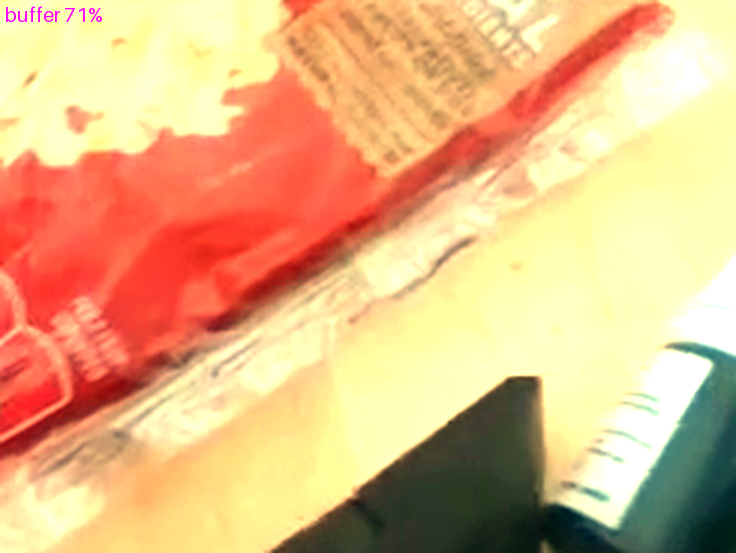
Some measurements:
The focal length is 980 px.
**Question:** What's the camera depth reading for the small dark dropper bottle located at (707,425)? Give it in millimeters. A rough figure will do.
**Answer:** Approx. 95mm.

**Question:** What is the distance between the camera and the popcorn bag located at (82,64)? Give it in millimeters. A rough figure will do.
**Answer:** Approx. 137mm.

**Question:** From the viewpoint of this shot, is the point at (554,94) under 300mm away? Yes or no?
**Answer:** Yes.

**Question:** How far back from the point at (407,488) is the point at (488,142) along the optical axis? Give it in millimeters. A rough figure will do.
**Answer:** Approx. 43mm.

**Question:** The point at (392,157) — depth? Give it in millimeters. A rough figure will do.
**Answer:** Approx. 123mm.

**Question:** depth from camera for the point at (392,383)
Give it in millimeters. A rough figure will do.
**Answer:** Approx. 120mm.

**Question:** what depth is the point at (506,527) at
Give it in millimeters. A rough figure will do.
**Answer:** Approx. 83mm.

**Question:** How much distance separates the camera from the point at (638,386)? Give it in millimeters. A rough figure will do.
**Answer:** Approx. 102mm.

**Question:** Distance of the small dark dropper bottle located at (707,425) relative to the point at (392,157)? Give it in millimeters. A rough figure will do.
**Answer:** Approx. 51mm.

